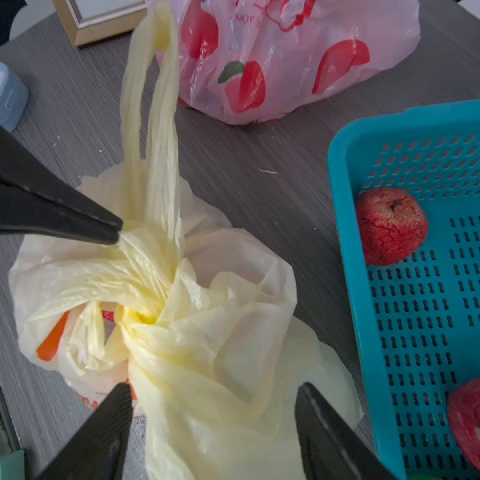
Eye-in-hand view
Operator: Which side of the frame, right or left, holds the red apple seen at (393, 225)?
Robot: Right
Operator: Suppose the red apple moved straight down the image without any sideways drift. Would it end up in the right half of the frame?
Robot: Yes
